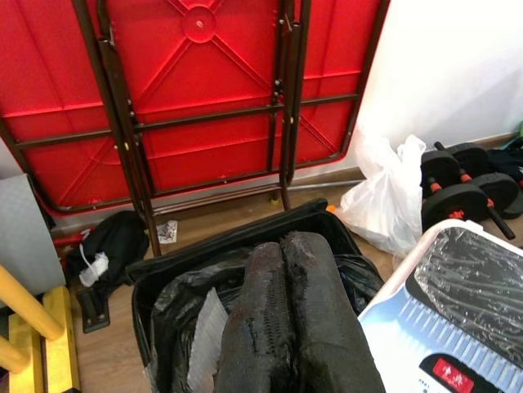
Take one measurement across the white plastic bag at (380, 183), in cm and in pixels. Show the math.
Real span ≈ 33.4 cm
Opposite edges: (378, 247), (383, 137)
Apparent span = √((383 - 378)² + (247 - 137)²) = 110 px
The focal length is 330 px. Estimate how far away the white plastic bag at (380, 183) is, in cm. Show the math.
Distance from the camera = focal length · real span / apparent span = 330 · 33.4 / 110 = 100.2 cm
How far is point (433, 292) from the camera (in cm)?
33.2
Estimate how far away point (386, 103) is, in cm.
103.3
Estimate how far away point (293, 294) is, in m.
0.072
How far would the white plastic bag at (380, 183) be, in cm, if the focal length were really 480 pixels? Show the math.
Distance from the camera = focal length · real span / apparent span = 480 · 33.4 / 110 = 145.7 cm
